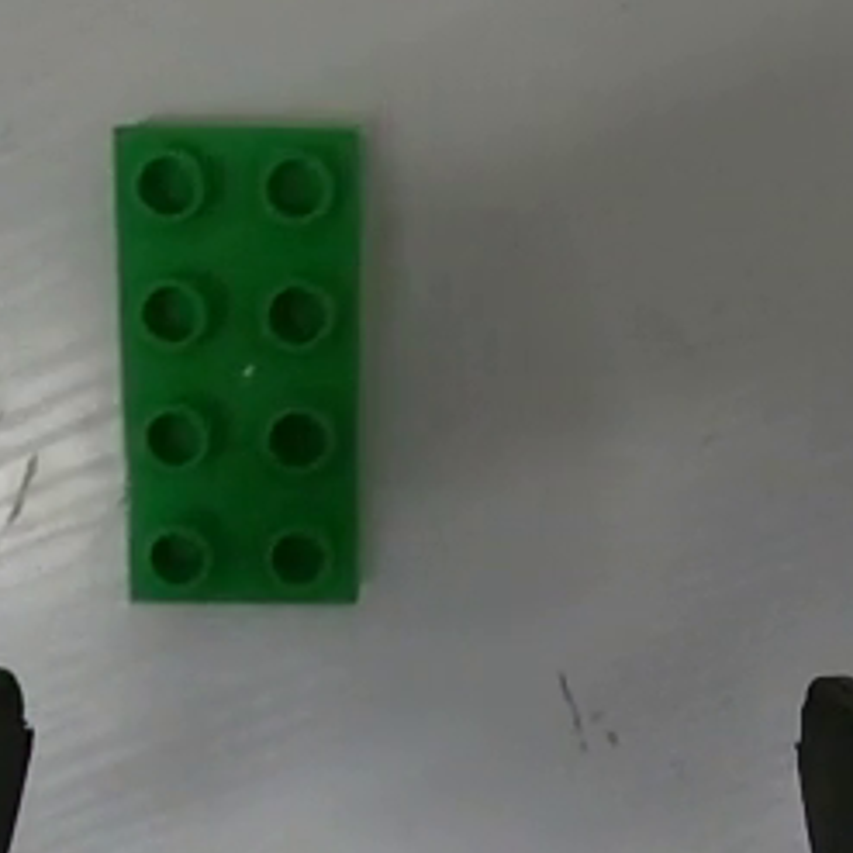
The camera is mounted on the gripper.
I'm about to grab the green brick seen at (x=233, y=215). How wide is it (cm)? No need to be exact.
3 cm.

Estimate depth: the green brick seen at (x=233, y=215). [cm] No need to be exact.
17 cm.

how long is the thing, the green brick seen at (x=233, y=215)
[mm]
61 mm.

